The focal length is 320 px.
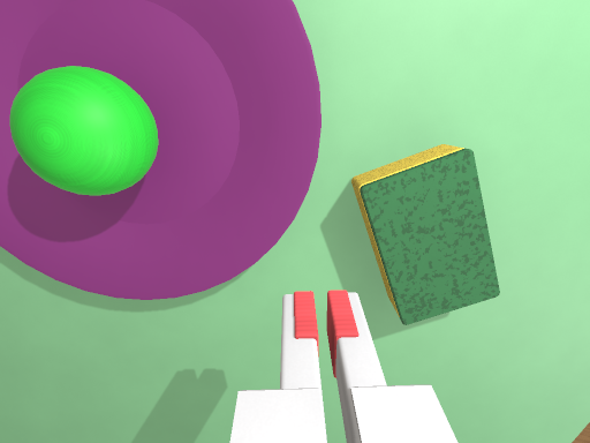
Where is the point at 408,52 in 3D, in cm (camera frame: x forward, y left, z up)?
(19.7, -7.0, 10.4)

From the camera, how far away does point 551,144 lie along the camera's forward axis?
21.6 cm

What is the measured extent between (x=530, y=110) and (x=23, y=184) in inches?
13.28

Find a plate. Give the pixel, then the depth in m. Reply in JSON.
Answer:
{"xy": [212, 141], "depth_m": 0.208}

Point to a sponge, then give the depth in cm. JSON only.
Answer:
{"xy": [429, 232], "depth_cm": 19.7}

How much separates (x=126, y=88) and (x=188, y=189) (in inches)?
2.87

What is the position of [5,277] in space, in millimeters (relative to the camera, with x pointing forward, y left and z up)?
(242, 220, -42)

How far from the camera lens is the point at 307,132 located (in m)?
0.193

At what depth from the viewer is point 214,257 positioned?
0.222m

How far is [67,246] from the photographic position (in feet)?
0.722

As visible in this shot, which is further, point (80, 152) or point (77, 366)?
point (77, 366)

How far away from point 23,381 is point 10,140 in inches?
8.20

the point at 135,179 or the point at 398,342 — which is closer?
the point at 135,179

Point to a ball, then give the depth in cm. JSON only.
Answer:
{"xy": [83, 130], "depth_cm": 14.5}

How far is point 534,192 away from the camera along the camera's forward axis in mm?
227

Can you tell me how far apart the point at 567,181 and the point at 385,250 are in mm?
145

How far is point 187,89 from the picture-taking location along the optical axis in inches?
7.80

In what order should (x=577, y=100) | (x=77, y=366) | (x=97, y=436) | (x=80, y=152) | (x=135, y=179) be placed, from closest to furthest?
(x=80, y=152), (x=135, y=179), (x=577, y=100), (x=77, y=366), (x=97, y=436)

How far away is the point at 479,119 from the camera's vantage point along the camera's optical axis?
210 millimetres

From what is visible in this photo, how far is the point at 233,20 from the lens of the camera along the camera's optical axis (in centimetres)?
18.1
